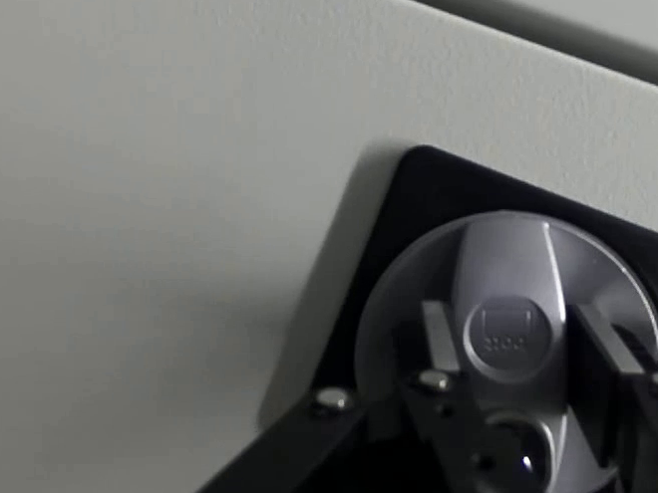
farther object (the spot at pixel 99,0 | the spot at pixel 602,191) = the spot at pixel 99,0
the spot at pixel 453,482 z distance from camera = 90 mm
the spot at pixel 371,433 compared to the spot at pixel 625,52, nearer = the spot at pixel 371,433
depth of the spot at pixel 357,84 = 178 mm
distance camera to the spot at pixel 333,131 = 179 mm
